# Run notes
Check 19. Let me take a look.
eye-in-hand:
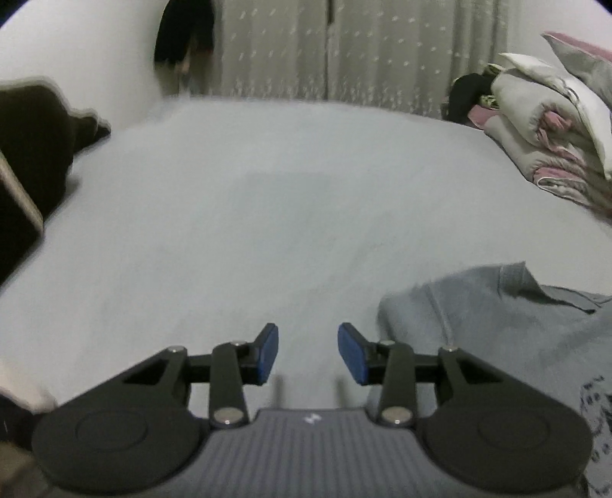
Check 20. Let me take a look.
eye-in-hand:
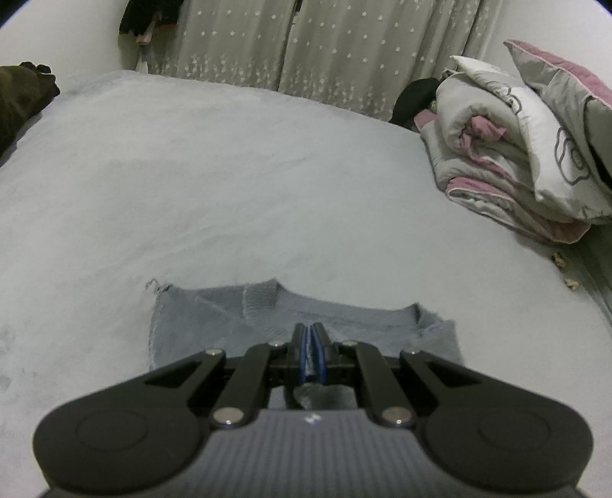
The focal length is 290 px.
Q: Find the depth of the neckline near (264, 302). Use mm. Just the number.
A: 257
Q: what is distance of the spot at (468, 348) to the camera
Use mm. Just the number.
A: 281
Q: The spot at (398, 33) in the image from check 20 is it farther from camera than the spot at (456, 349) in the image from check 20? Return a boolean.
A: true
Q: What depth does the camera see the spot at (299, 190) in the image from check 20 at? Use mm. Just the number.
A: 441
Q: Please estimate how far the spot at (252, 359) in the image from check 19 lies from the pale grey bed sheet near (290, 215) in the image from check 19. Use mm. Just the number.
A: 284
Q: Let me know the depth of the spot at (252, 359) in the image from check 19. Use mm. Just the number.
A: 96
